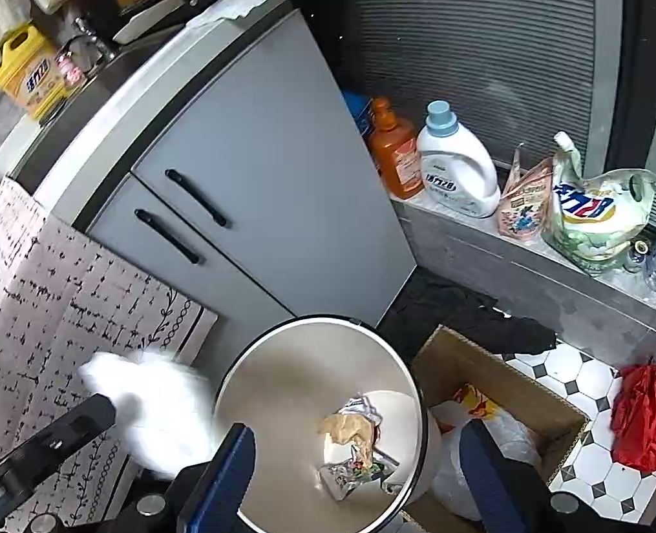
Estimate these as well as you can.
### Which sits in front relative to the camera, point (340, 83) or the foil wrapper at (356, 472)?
the foil wrapper at (356, 472)

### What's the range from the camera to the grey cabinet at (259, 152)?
around 554 mm

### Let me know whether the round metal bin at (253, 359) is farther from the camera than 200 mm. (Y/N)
Y

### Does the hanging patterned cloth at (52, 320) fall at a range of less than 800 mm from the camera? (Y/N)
Y

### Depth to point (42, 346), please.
around 370 mm

